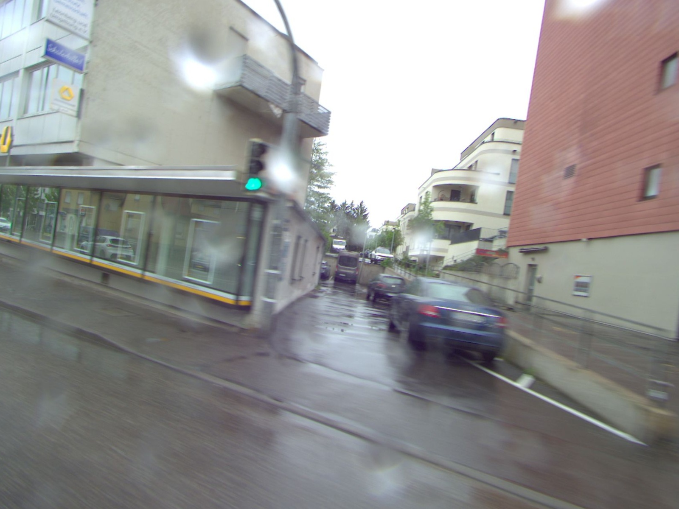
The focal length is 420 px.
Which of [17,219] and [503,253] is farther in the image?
[503,253]

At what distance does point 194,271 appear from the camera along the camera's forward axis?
868 cm

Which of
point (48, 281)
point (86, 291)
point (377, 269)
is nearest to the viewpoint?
point (86, 291)

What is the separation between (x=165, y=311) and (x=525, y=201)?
22.6 metres

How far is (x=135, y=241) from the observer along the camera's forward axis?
33.3 ft

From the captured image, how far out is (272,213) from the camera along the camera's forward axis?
7.93m

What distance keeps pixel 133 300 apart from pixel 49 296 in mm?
1773

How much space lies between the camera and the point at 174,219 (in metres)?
9.65

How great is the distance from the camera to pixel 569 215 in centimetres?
2011

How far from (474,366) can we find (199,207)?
712 centimetres

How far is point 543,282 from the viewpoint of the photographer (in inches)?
854

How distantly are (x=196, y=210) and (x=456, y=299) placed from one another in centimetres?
636

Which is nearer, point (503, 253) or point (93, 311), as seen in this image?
point (93, 311)

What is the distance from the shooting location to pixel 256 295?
7909 mm

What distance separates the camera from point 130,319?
25.0 feet

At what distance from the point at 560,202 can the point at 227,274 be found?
18.0 meters

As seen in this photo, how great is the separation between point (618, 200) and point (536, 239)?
661 centimetres

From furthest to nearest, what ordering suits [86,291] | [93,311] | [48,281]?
1. [48,281]
2. [86,291]
3. [93,311]

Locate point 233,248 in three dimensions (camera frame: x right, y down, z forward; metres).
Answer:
(-2.42, -0.13, 9.44)

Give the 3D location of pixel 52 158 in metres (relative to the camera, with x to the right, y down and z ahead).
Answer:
(-9.22, -2.98, 13.15)

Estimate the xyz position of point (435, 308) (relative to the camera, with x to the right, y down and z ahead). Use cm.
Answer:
(171, 94, 755)

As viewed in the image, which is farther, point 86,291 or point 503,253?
point 503,253

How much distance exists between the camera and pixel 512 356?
8.44 m
